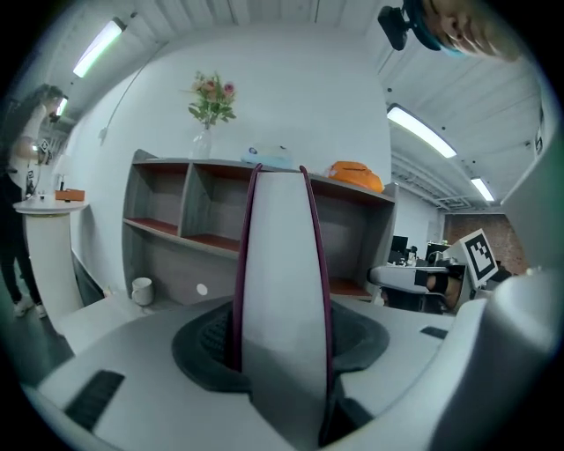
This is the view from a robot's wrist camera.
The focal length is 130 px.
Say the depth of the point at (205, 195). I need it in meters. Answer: It's about 0.394 m away.
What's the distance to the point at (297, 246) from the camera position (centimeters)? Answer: Maybe 9.3 cm.
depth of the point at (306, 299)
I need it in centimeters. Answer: Somewhere near 7.6 cm.
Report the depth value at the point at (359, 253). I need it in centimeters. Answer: The depth is 44.6 cm.
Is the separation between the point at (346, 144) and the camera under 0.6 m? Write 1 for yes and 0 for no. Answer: 1
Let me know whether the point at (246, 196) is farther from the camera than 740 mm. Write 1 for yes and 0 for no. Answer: 0
